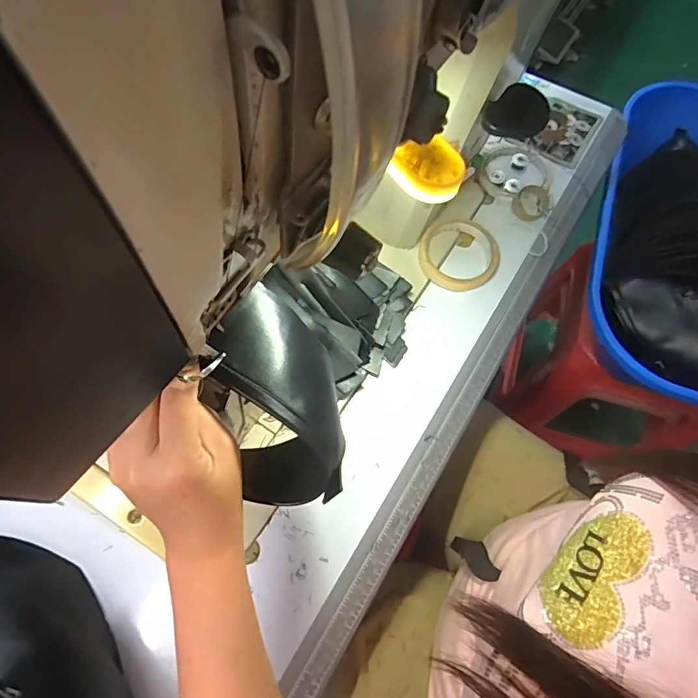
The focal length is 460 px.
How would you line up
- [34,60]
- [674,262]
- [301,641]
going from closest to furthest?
[34,60] → [301,641] → [674,262]

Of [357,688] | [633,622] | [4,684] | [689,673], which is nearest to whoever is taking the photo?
[689,673]

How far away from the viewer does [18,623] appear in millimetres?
339

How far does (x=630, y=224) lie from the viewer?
0.70 metres

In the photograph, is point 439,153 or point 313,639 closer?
point 439,153

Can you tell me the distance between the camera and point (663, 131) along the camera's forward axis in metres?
0.80

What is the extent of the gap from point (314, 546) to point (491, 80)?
40.3cm

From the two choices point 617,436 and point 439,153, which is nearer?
point 439,153

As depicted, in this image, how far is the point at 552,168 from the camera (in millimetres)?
591

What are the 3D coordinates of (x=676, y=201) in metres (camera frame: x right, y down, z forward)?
(0.515, -0.231, 0.728)

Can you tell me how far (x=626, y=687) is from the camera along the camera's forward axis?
22.0 cm

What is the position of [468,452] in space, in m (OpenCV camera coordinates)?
(0.160, 0.138, 0.624)

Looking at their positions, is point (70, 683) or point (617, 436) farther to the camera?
point (617, 436)

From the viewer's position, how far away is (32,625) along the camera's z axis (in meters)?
0.34

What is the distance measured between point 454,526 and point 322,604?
0.747 ft

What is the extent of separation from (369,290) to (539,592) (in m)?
0.30

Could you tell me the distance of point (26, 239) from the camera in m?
0.07

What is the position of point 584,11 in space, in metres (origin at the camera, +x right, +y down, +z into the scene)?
(0.933, -1.337, 1.838)

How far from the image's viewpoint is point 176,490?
249 millimetres

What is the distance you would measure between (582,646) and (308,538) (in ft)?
0.78

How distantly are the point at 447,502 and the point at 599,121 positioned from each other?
1.816 ft

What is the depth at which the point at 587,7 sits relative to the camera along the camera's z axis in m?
1.82

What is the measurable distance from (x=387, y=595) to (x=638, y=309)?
1.658ft
